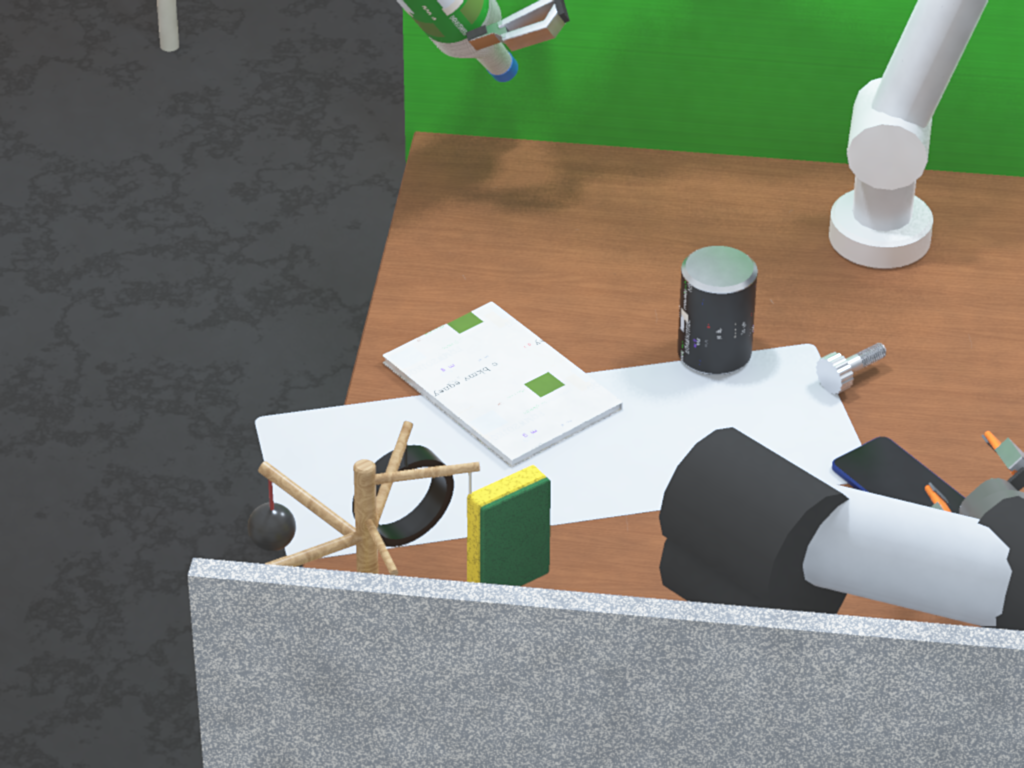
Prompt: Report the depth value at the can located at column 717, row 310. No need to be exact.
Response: ~303 cm.

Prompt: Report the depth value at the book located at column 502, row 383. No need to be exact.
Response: ~306 cm.

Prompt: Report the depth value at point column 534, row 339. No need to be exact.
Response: ~311 cm.

